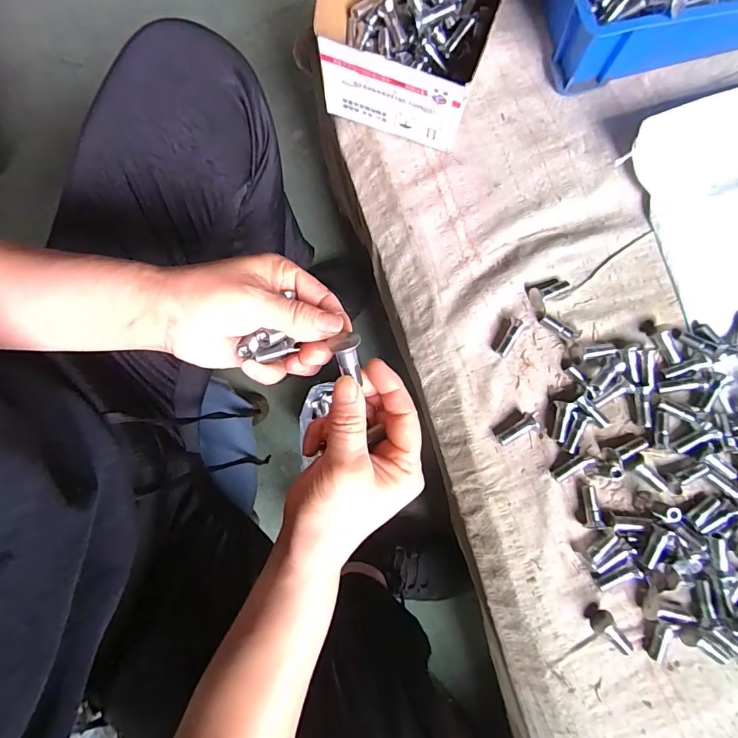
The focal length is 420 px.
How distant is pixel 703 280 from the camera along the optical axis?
39.5cm

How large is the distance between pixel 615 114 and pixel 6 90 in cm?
101.1

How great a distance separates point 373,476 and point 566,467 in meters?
0.212

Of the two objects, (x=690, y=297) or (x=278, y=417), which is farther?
(x=278, y=417)

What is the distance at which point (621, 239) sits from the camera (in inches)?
15.70

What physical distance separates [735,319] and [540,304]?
178mm

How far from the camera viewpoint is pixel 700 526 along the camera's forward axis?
35.5cm

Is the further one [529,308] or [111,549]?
[529,308]

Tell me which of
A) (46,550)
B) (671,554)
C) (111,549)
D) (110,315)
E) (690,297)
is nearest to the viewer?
(46,550)

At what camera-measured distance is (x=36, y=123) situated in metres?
0.794

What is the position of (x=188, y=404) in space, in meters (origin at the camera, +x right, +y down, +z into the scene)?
(-0.191, 0.038, 0.446)

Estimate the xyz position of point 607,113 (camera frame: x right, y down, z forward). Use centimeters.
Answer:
(23.3, -25.0, 41.2)

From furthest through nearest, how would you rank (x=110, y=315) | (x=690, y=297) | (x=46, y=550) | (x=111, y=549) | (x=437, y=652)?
(x=437, y=652) → (x=690, y=297) → (x=111, y=549) → (x=110, y=315) → (x=46, y=550)

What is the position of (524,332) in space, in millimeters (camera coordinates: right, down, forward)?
(143, -34, 388)

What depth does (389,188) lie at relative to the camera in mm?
408

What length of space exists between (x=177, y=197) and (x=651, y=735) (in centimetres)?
59.6

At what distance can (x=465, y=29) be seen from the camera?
36.8cm

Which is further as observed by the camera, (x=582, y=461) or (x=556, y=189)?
(x=556, y=189)

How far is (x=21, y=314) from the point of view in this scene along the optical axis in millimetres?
247

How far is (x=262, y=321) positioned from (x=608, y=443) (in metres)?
0.315

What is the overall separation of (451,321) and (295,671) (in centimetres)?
28.4

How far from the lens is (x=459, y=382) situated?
380mm

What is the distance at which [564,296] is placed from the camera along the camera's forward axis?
393 millimetres
